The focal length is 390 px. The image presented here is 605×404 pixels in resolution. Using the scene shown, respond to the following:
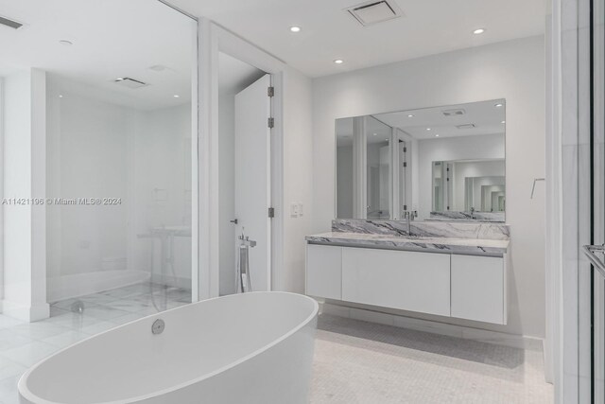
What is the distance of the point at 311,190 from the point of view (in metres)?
3.86

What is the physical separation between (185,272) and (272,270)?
0.99m

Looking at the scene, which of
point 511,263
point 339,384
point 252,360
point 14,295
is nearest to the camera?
point 252,360

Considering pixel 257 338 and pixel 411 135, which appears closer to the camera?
pixel 257 338

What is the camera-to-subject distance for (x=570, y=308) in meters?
1.08

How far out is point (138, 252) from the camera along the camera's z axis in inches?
95.2

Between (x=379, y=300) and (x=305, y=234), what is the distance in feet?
3.55

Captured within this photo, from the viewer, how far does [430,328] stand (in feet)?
10.7

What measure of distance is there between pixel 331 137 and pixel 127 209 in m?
2.08

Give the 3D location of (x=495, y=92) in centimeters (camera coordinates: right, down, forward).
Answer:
(151, -86, 304)

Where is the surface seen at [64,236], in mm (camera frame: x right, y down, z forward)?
(-1244, 178, 2031)

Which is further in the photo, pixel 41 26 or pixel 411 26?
pixel 411 26

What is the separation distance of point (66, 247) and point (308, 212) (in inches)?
87.0

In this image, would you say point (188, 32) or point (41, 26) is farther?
point (188, 32)

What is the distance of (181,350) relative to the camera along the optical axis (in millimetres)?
2080

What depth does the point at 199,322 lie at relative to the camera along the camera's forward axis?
2.21 meters

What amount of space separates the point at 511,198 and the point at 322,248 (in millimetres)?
1521

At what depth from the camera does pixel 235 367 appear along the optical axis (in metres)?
1.38

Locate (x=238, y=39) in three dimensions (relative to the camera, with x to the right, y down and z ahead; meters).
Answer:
(-0.48, -1.22, 2.92)

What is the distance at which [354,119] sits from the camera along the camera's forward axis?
3.66 metres

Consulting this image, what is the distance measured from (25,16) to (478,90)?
3.01m

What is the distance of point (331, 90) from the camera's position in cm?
377

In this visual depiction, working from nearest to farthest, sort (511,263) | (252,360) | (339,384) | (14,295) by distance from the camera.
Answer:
1. (252,360)
2. (14,295)
3. (339,384)
4. (511,263)
